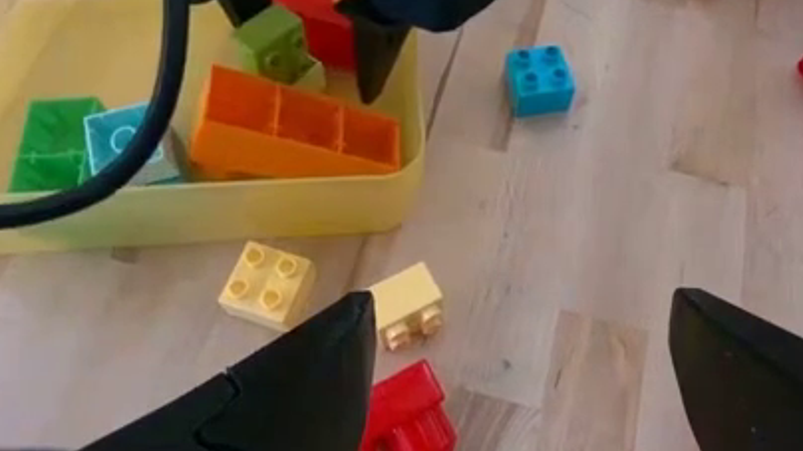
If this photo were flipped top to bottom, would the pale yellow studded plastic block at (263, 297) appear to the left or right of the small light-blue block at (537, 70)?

Left

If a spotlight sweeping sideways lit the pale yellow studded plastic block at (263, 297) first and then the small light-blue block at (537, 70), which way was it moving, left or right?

Right

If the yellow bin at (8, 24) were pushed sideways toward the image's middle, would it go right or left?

Right

